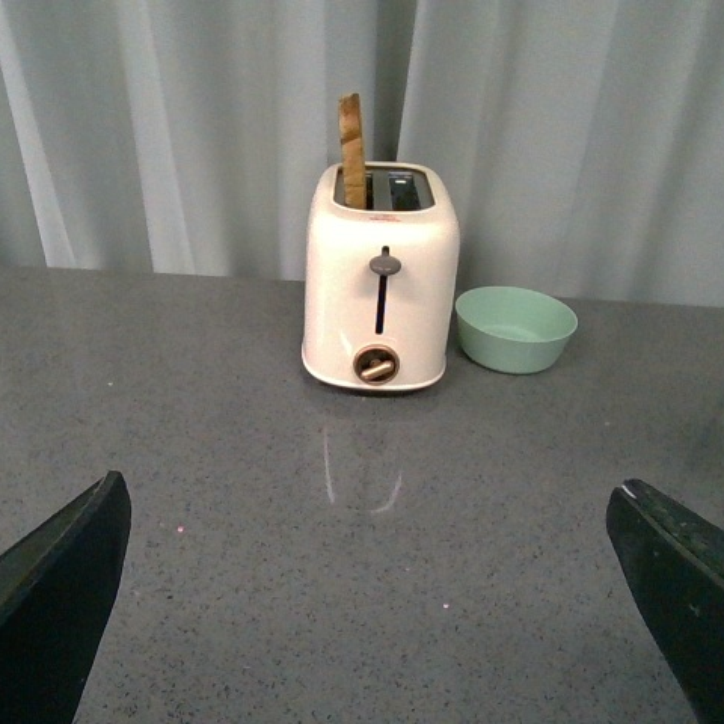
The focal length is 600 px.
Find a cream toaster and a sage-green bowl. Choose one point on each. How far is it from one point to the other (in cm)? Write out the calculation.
Cream toaster: pixel (382, 260), depth ≈ 45.9 cm
Sage-green bowl: pixel (537, 320), depth ≈ 65.4 cm
Gap in the image plane ≈ 19.5 cm
Depth gap = 65.4 − 45.9 = 19.5 cm
Straight-line distance = √(gap in the image plane² + depth gap²) = √(19.5² + 19.5²) = 27.6 cm
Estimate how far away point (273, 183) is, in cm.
72.2
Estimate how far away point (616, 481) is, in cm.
46.4
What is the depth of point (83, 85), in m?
0.686
